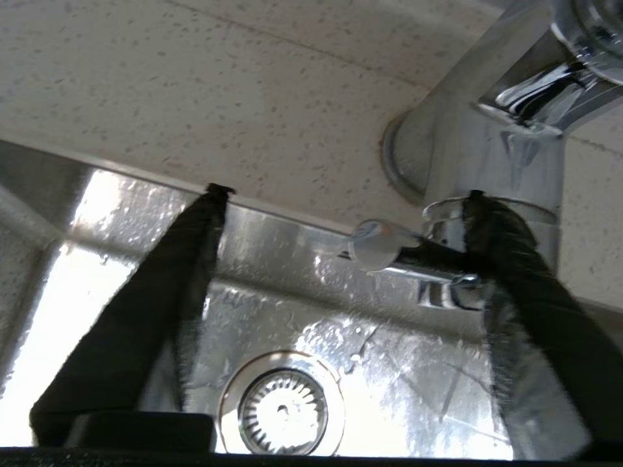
<question>Distance of point (164, 66) relative to point (348, 355)?
a. 0.171 m
b. 0.283 m</question>
<answer>b</answer>
<question>Tell me the distance from the viewpoint to point (35, 378).
a. 0.320 m
b. 0.181 m
c. 0.565 m</question>
<answer>a</answer>
<question>Please tell me the depth of point (411, 447) as seen from the camera.
a. 4.043 m
b. 0.381 m
c. 0.837 m
d. 1.839 m</question>
<answer>b</answer>
<question>What distance separates point (256, 374) from the camera?
a. 0.363 m
b. 0.670 m</question>
<answer>a</answer>
<question>Pick the farther one: point (348, 355) or point (363, 213).
a. point (363, 213)
b. point (348, 355)</question>
<answer>b</answer>
